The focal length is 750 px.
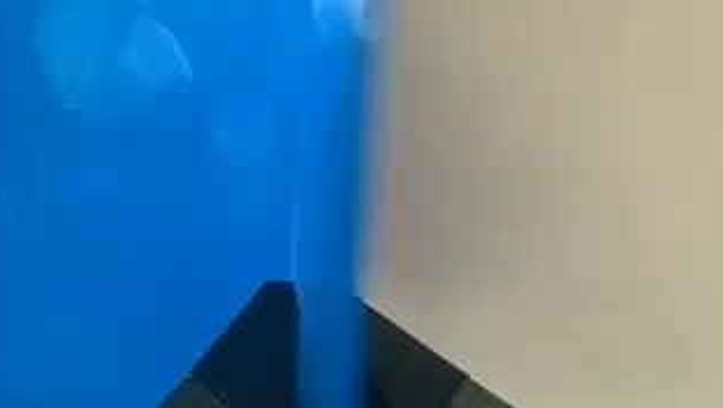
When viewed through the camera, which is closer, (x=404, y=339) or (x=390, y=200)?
(x=404, y=339)

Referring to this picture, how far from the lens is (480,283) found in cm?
15.1

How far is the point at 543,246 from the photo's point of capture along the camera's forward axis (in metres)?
0.149

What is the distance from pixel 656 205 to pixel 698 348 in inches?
1.02

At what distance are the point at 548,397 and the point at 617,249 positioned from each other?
30mm

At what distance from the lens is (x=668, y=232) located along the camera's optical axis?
145 mm

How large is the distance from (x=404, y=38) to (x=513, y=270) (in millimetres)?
51

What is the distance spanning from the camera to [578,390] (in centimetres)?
14.7

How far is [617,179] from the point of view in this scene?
147 mm

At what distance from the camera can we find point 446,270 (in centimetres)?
15.2

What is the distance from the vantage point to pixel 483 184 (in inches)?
5.97

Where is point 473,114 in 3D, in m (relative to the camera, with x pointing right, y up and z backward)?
(0.021, 0.018, -0.152)

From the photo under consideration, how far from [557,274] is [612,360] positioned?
0.018 meters

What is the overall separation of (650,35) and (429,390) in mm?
99

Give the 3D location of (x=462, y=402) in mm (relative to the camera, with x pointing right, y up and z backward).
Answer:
(9, -18, -72)

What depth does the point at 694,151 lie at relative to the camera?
14.5 centimetres

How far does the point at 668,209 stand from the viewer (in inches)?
5.72

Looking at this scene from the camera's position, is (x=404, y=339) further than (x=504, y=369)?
No

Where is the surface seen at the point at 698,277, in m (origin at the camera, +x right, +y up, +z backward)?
(0.058, -0.013, -0.144)
